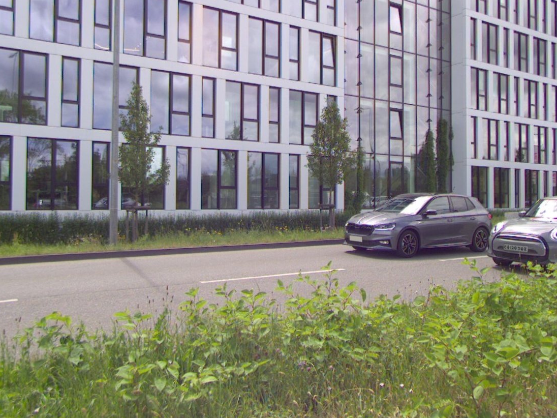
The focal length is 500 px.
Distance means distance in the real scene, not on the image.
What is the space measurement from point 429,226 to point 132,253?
6.82 m

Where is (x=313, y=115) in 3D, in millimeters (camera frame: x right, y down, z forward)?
(2054, -5246, 29059)

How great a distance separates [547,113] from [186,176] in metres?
33.4

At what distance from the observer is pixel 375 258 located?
10471 millimetres

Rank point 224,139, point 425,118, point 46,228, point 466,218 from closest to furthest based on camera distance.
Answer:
point 466,218, point 46,228, point 224,139, point 425,118

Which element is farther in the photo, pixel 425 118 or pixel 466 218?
pixel 425 118

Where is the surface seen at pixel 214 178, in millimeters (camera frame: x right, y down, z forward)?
(-3350, -1540, 25728)

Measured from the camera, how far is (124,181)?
19.0 metres

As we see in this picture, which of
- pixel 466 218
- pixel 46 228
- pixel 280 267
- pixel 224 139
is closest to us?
pixel 280 267

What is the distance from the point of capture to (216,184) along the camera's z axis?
84.5 ft

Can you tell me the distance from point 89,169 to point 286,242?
1252cm

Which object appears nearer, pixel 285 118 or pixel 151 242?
pixel 151 242

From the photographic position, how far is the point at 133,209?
62.5 ft

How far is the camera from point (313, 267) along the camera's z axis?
936 centimetres

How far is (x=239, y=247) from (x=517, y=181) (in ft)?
115

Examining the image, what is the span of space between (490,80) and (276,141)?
67.0ft

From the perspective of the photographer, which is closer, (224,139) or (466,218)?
(466,218)

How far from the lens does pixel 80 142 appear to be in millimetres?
21671

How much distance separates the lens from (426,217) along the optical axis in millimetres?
11867

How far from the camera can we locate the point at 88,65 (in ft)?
71.5

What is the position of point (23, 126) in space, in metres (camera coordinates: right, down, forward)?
(-10.69, -3.32, 20.34)

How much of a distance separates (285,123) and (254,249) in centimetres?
1706

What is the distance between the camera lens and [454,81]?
37.4 m
